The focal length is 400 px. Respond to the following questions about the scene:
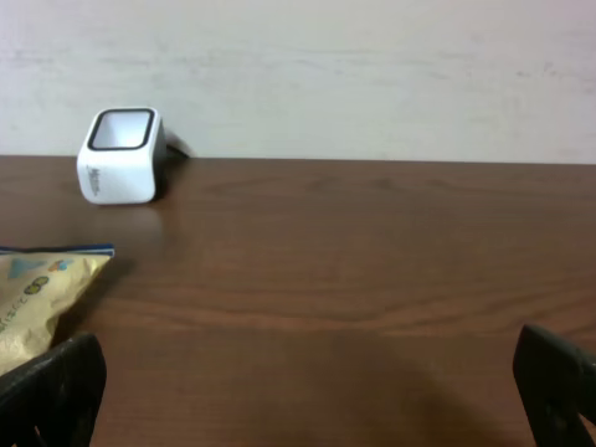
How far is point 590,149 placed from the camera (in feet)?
1.88

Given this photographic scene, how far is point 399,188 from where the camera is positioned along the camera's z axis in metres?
0.52

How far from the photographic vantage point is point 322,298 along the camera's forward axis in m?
0.34

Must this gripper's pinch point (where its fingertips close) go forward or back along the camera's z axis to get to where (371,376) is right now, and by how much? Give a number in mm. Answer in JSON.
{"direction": "forward", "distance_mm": 184}

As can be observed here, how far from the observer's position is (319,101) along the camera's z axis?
549 millimetres

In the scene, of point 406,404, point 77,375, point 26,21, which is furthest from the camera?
point 26,21

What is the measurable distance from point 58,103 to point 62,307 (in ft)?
1.26

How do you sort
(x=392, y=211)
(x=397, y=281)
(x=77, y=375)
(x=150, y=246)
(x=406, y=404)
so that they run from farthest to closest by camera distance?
1. (x=392, y=211)
2. (x=150, y=246)
3. (x=397, y=281)
4. (x=406, y=404)
5. (x=77, y=375)

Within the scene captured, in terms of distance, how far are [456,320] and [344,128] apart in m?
0.33

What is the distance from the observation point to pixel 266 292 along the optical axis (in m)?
0.35

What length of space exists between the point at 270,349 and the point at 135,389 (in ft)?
0.31

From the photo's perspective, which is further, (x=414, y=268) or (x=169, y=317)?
(x=414, y=268)

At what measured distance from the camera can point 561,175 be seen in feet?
1.81

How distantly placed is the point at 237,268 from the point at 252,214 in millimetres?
101

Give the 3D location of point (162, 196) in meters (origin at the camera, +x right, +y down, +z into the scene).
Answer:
(-0.169, -0.033, 0.502)

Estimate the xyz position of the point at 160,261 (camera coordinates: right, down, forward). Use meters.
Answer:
(-0.133, 0.037, 0.391)

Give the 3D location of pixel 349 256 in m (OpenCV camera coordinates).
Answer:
(0.051, 0.032, 0.397)

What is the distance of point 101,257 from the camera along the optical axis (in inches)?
13.55

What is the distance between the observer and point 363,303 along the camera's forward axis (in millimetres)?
340

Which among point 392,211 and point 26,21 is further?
point 26,21

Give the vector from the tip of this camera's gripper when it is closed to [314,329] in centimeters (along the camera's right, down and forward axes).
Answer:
(1.3, 4.9, 22.1)

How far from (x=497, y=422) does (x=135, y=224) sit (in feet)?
1.26

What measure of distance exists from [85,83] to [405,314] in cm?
51.2

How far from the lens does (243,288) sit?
35.7cm

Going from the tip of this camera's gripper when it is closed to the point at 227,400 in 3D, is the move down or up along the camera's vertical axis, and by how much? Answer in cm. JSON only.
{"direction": "down", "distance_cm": 8.1}

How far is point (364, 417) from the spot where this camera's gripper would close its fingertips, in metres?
0.18

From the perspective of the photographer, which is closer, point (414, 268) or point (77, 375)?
point (77, 375)
